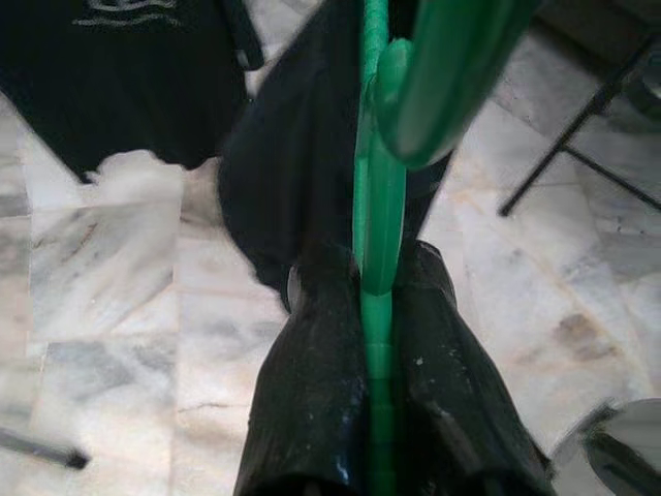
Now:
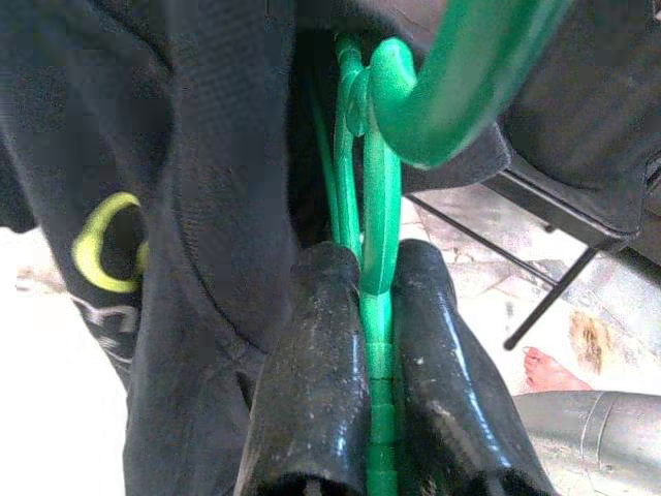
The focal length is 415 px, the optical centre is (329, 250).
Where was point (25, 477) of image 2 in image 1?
[187, 375]
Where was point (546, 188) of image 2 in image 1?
out of view
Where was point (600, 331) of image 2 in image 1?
out of view
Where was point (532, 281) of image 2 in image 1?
out of view
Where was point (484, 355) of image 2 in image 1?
on the gripper
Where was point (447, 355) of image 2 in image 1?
on the gripper
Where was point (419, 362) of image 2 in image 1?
on the gripper
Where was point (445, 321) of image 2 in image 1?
on the gripper
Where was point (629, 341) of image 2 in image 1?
out of view
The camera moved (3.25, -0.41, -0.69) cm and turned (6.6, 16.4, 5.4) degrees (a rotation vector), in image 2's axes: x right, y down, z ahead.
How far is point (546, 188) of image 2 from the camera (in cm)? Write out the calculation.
In image 1: out of view, so can't triangulate
Depth by eye ≈ 69.2 cm
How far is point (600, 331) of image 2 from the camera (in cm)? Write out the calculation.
In image 1: out of view, so can't triangulate
Depth by eye ≈ 102.2 cm
